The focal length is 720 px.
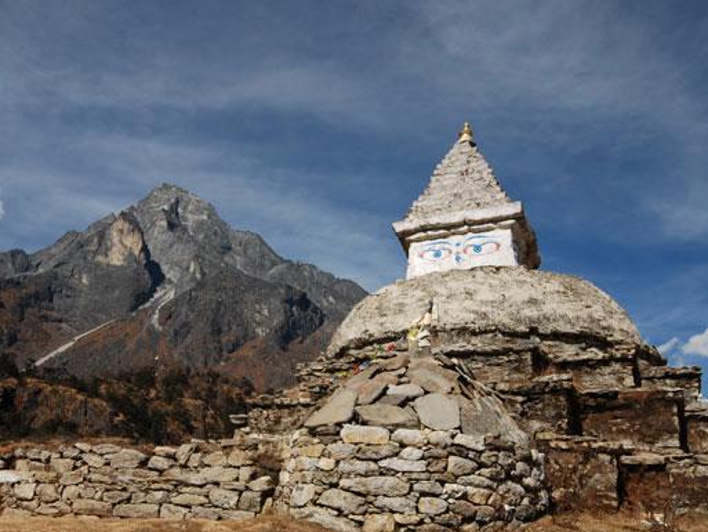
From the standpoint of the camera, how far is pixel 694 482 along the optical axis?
9.41 meters

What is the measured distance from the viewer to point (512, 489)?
285 inches

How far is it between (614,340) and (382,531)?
332 inches

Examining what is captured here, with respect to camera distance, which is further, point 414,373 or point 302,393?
point 302,393

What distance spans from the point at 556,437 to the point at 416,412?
7.95 ft

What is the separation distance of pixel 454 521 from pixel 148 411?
125 ft

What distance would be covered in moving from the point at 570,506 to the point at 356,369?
5682mm

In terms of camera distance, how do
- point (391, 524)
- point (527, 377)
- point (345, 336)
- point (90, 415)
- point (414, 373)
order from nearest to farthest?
point (391, 524) → point (414, 373) → point (527, 377) → point (345, 336) → point (90, 415)

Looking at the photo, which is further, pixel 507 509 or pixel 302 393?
pixel 302 393

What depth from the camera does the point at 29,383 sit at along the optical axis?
4261 centimetres

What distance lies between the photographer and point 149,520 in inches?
296

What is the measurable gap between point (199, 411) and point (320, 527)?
3867cm

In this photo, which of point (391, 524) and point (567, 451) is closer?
point (391, 524)

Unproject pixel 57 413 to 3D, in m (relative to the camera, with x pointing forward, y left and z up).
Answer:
(38.87, 16.68, -8.34)

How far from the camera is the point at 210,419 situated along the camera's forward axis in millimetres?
42803

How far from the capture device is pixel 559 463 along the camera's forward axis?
8.60m

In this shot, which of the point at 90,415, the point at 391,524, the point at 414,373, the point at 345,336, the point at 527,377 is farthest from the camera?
the point at 90,415

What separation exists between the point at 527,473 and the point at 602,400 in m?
4.30

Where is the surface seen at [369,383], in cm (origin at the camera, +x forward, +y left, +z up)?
(794, -16, -129)

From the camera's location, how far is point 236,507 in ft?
25.3

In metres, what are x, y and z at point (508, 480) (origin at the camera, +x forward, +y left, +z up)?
(7.24, -1.50, -2.10)

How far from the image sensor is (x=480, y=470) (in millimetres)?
6974

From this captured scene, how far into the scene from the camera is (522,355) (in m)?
12.3
